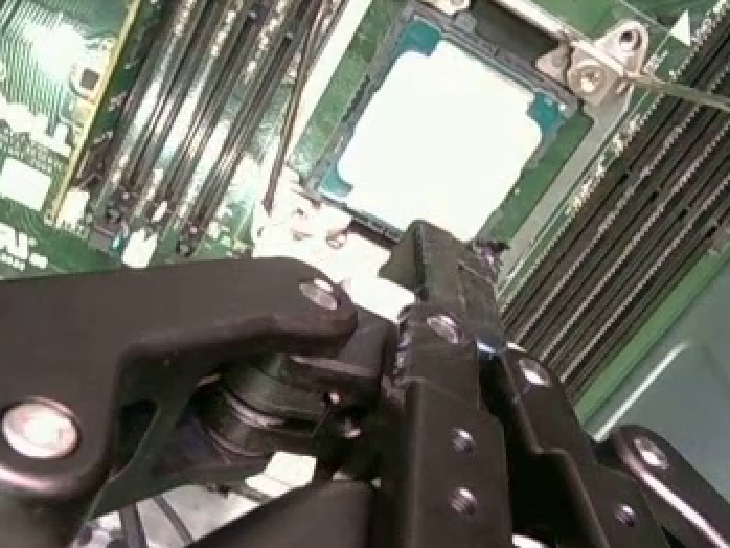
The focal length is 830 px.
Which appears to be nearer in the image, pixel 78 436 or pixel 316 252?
pixel 78 436

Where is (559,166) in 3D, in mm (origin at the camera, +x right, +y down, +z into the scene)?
(53, -29, 225)

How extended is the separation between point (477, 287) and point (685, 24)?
102mm

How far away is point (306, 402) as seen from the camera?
110mm

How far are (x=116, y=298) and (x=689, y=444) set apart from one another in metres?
0.177

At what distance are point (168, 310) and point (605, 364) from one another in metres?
0.187

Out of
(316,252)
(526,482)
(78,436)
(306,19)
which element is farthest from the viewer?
(316,252)

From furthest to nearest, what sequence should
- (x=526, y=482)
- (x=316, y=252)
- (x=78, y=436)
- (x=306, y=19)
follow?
(x=316, y=252)
(x=306, y=19)
(x=526, y=482)
(x=78, y=436)

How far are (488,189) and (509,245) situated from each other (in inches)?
0.77

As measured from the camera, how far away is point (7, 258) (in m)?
0.248

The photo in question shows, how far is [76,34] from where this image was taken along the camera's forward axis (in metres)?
0.216

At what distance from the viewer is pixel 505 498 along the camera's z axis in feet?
0.284

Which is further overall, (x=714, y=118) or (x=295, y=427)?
(x=714, y=118)

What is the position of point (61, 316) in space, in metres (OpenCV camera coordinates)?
(-0.030, 0.004, 0.083)

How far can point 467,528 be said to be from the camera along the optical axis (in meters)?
0.079

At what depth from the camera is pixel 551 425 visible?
0.376ft

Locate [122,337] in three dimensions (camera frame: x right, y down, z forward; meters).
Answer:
(-0.025, 0.007, 0.084)

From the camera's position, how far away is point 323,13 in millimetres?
210

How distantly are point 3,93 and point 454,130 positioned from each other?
12.1cm

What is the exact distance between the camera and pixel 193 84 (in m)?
0.218

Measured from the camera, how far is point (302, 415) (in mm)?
111

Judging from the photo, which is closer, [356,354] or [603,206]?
[356,354]

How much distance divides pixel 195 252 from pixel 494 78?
0.098 meters
